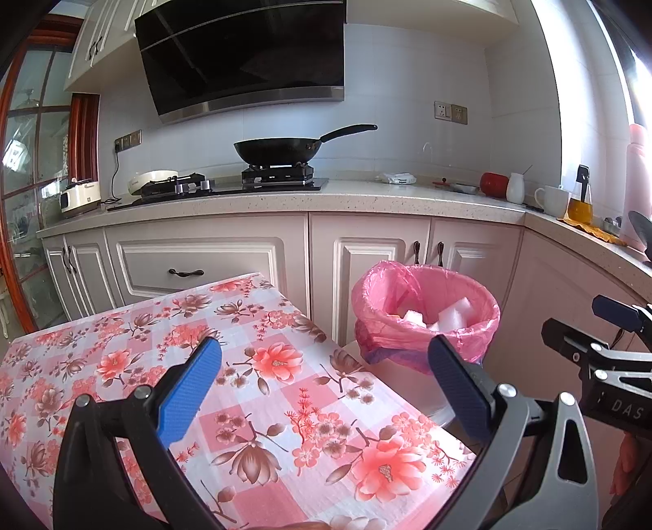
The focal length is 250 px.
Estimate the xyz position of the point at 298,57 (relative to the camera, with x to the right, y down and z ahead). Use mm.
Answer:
(-102, -803, 706)

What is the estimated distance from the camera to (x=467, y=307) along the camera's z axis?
386mm

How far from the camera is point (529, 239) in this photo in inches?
19.71

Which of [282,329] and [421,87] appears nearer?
[282,329]

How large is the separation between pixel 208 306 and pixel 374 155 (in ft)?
2.97

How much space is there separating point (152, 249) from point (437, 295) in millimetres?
779

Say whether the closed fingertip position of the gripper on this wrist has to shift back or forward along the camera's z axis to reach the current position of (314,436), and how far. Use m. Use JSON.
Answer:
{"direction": "forward", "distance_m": 0.100}

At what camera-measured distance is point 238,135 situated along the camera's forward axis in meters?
0.99

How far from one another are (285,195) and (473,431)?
0.53m

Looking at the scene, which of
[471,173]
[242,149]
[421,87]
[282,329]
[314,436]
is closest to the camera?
[314,436]

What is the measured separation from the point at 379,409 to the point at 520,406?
24.3 centimetres

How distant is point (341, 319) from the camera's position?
2.226 ft

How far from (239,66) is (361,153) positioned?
65.5 centimetres

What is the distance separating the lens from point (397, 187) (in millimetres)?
758

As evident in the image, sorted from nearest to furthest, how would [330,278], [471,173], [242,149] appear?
1. [330,278]
2. [242,149]
3. [471,173]

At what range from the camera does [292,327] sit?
0.42m

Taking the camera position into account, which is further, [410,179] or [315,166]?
[315,166]

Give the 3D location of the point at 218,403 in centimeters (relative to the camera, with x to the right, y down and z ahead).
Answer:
(-13.3, 16.9, 26.1)

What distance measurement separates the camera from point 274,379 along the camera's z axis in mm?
309

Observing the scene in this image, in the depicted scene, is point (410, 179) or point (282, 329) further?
point (410, 179)

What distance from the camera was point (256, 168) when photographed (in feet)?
2.45

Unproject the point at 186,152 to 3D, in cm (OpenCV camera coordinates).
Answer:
(-69.4, -58.1, 102.6)

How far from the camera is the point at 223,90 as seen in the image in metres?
0.80

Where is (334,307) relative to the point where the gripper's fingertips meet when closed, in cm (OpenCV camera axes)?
(2.6, 7.0, 53.4)

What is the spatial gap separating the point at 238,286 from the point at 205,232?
0.581ft

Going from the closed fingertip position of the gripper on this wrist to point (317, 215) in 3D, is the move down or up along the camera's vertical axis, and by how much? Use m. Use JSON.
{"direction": "up", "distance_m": 0.154}

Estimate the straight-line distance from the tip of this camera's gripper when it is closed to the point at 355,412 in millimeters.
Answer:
192
